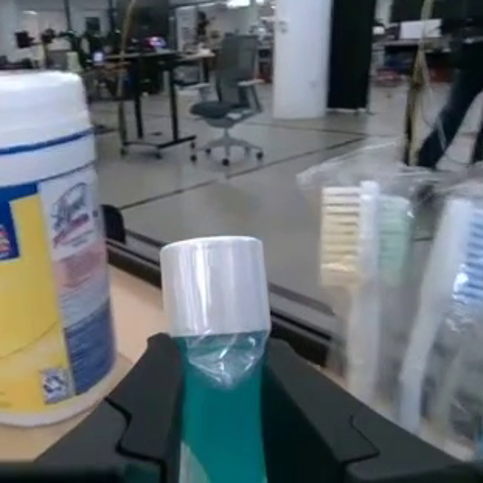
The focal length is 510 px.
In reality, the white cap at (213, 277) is 2.1 cm wide.
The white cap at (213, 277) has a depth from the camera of 10.0 cm.
